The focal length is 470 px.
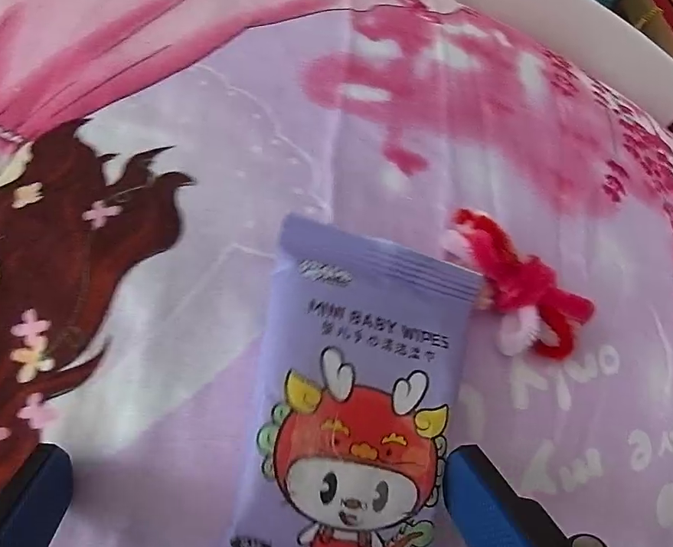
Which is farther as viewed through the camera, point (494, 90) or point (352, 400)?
point (494, 90)

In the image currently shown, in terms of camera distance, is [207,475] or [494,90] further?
[494,90]

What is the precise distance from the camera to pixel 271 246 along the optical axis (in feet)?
0.459

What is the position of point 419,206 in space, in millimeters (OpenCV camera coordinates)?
(29, -23, 162)

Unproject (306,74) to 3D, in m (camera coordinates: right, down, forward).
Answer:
(-0.009, -0.080, 0.177)

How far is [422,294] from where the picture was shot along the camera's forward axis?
0.126 metres

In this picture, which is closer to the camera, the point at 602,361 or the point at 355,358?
the point at 355,358

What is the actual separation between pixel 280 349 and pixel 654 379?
0.534 ft

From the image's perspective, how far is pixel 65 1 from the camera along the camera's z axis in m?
0.170

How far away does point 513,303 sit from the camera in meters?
0.142

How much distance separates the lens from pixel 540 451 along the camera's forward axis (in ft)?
0.452

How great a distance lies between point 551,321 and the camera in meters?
0.142

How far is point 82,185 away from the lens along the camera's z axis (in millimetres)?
133

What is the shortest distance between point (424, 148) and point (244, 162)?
2.73 inches

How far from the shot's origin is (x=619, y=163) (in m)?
0.216

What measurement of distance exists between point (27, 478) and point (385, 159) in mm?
148

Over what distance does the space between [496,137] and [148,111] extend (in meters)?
0.141

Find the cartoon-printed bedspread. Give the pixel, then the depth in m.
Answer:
(179, 114), 0.154 m
